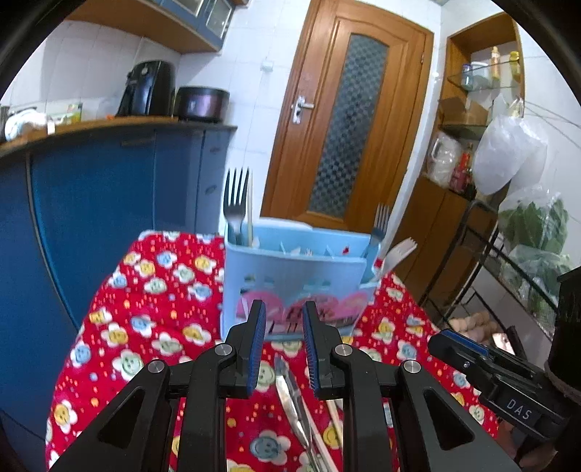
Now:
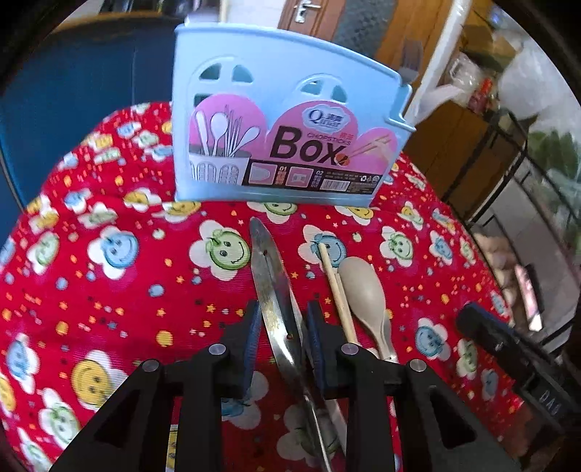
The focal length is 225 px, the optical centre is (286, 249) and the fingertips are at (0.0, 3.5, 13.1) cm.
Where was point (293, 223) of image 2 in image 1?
[300, 355]
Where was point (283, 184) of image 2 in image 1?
[293, 332]
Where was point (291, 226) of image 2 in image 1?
[299, 357]
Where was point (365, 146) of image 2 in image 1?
[344, 305]
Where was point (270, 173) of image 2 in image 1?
[285, 327]
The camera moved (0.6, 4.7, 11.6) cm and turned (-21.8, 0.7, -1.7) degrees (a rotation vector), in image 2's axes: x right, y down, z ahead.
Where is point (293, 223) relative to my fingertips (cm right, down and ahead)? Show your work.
Same point in image 1: (300, 355)
Lens distortion: too large to triangulate
Estimated depth ≈ 16.5 cm
Right of the camera = (x − centre x) × depth / focal length = (293 − 286) × 16.5 / 225 = 0.5 cm
Down from the camera = (y − centre y) × depth / focal length = (223 − 249) × 16.5 / 225 = -1.9 cm
Offset = (right, down, depth) − fingertips = (0.5, -1.9, 16.5) − (0.0, 3.5, 13.1) = (0.5, -5.4, 3.4) cm
Between the fingers? no
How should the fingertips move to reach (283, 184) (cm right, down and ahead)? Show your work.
Same point in image 1: (293, 332)
Lens distortion: too large to triangulate
Estimated depth ≈ 16.8 cm
Right of the camera = (x − centre x) × depth / focal length = (283 − 286) × 16.8 / 225 = -0.2 cm
Down from the camera = (y − centre y) × depth / focal length = (184 − 249) × 16.8 / 225 = -4.9 cm
Offset = (right, down, depth) − fingertips = (-0.2, -4.9, 16.8) − (0.0, 3.5, 13.1) = (-0.2, -8.4, 3.7) cm
Between the fingers? no
